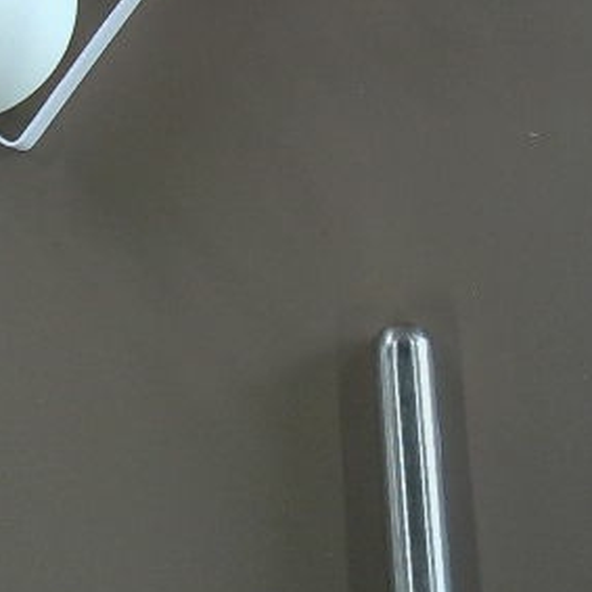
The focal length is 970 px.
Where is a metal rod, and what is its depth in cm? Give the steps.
Position in the image: (413, 434)
Endpoints: (388, 508), (444, 504)
Span in the image = √((444 − 388)² + (508 − 504)²) = 56 px
Actual span ≈ 2.1 cm
Depth = focal length × actual span ÷ span in the image = 970 × 2.1 ÷ 56 = 36.4 cm
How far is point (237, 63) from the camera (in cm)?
39.3
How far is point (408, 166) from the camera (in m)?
0.389
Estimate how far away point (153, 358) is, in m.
0.382
